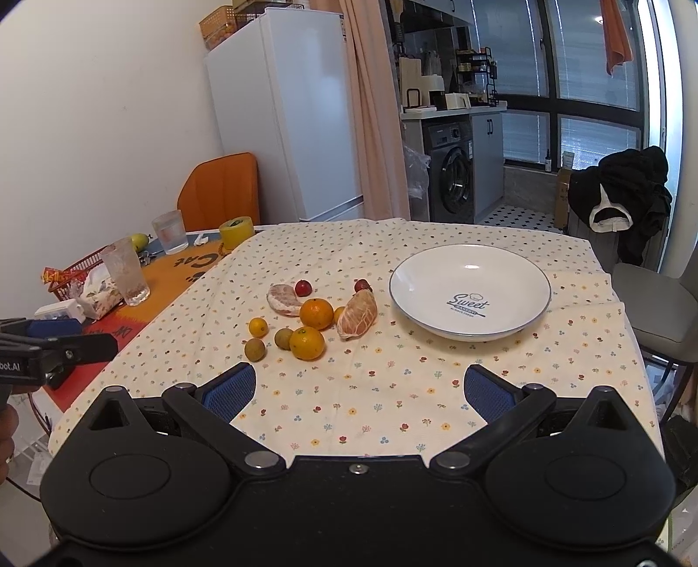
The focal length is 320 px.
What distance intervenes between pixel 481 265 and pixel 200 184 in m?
1.320

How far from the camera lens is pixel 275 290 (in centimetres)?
48.2

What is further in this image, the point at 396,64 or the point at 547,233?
the point at 396,64

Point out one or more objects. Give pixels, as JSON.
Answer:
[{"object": "empty white plate", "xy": [436, 321]}, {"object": "red basket", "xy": [72, 273]}]

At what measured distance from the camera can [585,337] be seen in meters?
0.323

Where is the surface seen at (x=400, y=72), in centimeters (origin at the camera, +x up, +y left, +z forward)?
(118.1, -22.7, 148.8)

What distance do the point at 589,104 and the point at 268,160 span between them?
8.129 feet

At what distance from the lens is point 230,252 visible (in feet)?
2.141

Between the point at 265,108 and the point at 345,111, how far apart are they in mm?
339

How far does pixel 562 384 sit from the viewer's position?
0.275 meters

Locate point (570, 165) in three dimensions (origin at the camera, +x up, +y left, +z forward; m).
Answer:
(1.025, -1.770, 2.169)

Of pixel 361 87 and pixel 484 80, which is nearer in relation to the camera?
pixel 361 87

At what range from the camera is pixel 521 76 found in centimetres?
211.0

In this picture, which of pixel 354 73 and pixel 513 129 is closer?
pixel 354 73

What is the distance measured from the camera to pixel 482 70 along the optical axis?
2198 millimetres

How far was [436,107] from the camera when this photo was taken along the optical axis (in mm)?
1879

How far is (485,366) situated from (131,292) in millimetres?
641

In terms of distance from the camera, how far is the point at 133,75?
92.5cm
